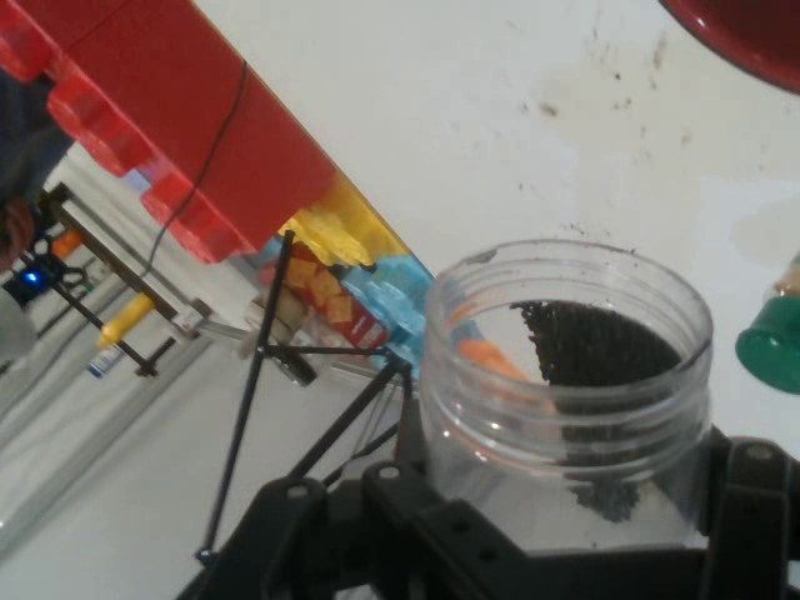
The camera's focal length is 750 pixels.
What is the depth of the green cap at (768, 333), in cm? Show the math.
Physical span ≈ 3.3 cm
Edges: (768, 301), (768, 384)
Span in the image = 384 - 301 = 83 px
Depth = focal length × physical span / span in the image = 750 × 3.3 / 83 = 29.8 cm
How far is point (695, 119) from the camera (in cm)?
36.7
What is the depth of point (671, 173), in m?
0.41
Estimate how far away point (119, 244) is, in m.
2.03
